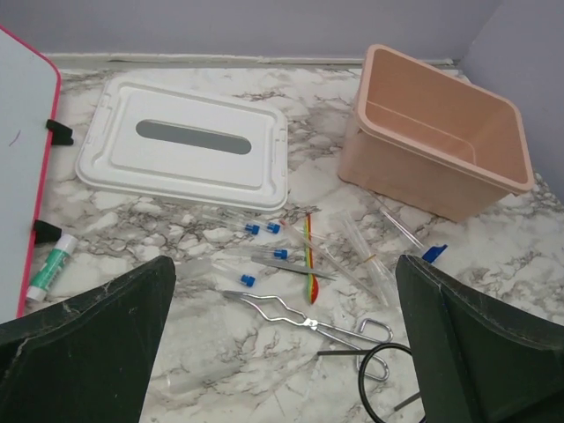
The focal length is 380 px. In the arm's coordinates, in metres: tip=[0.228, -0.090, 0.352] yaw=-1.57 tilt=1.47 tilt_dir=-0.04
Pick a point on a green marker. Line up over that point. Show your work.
Green marker: pixel (62, 251)
Going straight down, the gripper lands at: (205, 399)
Offset right in the image ≈ -0.183 m
Offset up in the image ≈ 0.145 m
Image right, in the arm's axes = (cos(yaw), sin(yaw)) = (cos(-1.57), sin(-1.57)) = (0.001, -1.000)
Image up, in the arm's axes = (-sin(yaw), cos(yaw)) = (1.000, 0.001)
Move = offset right · image right + offset up · image up = -0.183 · (0.001, -1.000) + 0.145 · (1.000, 0.001) = (0.145, 0.183) m
Goal = tip + move = (0.228, -0.090) + (0.145, 0.183) = (0.373, 0.093) m
Distance to move = √(0.145² + 0.183²) = 0.233 m
Lined up already (within 0.02 m)? 0.233 ≥ 0.02, so no
